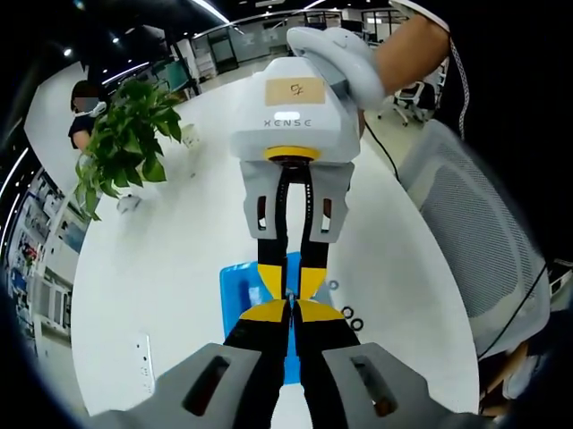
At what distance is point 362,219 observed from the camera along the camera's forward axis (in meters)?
0.317

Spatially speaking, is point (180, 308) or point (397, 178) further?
point (397, 178)

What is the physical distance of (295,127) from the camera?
71mm

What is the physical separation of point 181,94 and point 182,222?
2669 millimetres

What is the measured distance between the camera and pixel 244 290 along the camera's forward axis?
27.6 cm

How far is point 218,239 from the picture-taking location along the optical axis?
343 mm

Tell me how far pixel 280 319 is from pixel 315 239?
7.4 centimetres

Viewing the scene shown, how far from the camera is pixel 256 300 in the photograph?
265mm

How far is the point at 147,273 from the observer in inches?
12.62

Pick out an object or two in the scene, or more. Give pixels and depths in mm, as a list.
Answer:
- small tan paper sticker (295, 89): 69 mm

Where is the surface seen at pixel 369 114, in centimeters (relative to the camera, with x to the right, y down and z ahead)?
(95.8, -122.0, 191.3)

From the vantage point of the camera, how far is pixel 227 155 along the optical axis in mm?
502

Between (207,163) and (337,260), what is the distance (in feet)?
1.467

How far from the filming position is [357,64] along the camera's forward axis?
0.206ft

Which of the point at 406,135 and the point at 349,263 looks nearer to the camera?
the point at 349,263

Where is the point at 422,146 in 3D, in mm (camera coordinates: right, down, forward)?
(261, -137, 289)

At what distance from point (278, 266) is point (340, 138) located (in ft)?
0.366

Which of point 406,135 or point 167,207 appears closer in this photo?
point 167,207
